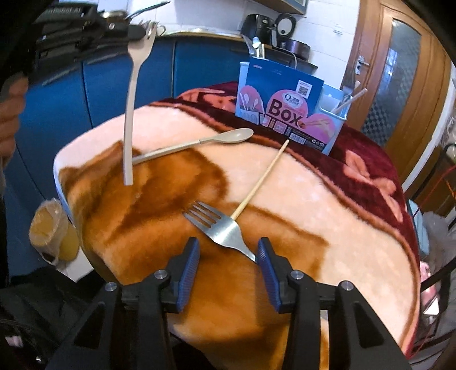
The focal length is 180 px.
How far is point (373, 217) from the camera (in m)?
0.167
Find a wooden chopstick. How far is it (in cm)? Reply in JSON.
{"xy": [249, 197], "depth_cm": 16.0}
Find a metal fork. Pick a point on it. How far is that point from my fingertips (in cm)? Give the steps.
Where the fingertips would meet: pixel (230, 245), depth: about 12.9 cm
Metal fork: pixel (221, 228), depth: about 13.4 cm
Ahead = object depth - fingertip depth = 13.4 - 12.9 = 0.5 cm
Right of the fingertips: about -0.7 cm
Down from the fingertips: about -1.3 cm
Total distance = sqrt(ahead^2 + right^2 + down^2) = sqrt(0.5^2 + (-0.7)^2 + (-1.3)^2) = 1.6 cm
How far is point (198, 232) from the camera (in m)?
0.133
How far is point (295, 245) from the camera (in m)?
0.132
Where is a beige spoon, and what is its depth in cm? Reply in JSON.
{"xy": [238, 135], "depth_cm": 23.3}
